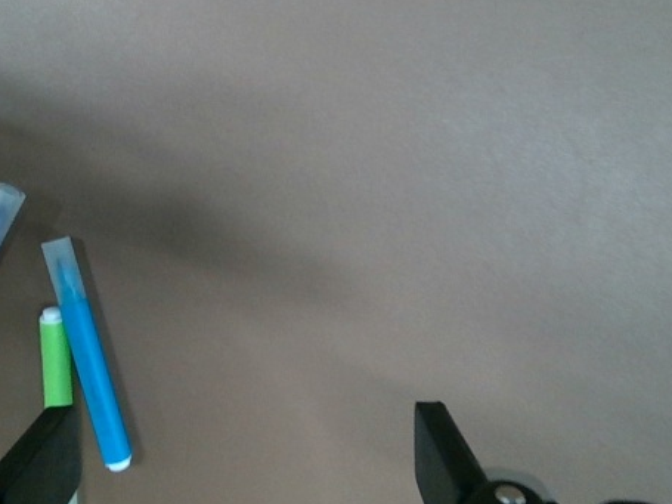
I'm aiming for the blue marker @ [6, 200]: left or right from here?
Left!
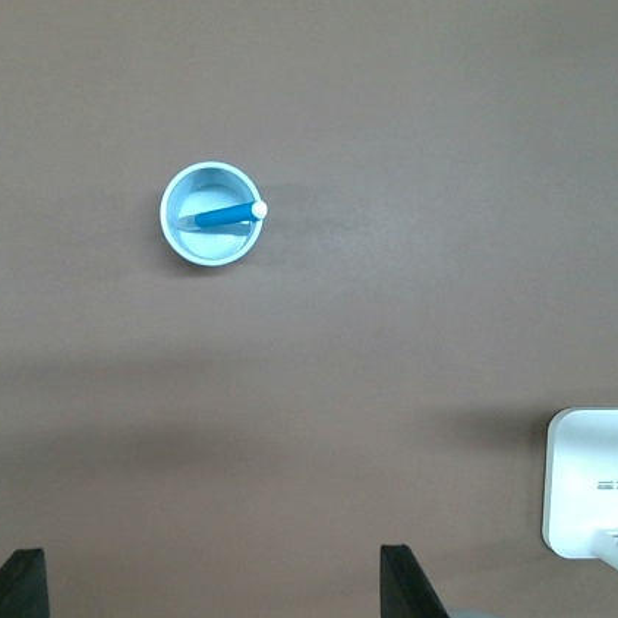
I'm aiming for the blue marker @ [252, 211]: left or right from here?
Right!
